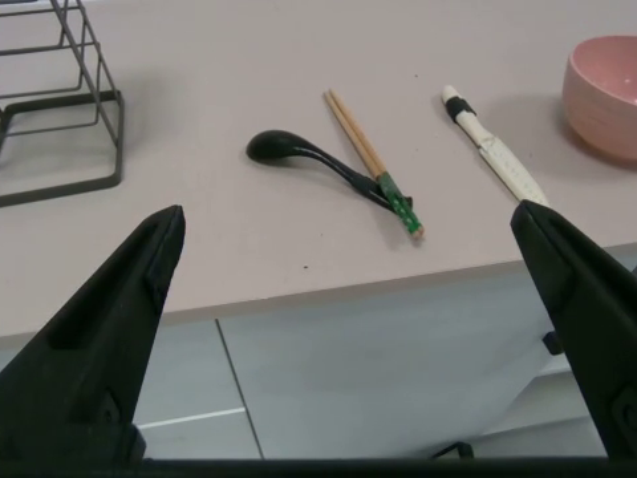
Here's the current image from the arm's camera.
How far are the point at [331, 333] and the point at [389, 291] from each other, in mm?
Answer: roughly 79 millimeters
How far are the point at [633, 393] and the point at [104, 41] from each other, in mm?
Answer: roughly 685 millimeters
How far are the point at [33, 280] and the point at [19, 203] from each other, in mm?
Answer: roughly 94 millimeters
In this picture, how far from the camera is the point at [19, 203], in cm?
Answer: It's roughly 37 centimeters from the lens.
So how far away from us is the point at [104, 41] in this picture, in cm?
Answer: 59 centimeters or so.
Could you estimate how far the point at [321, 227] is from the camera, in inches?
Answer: Approximately 14 inches.
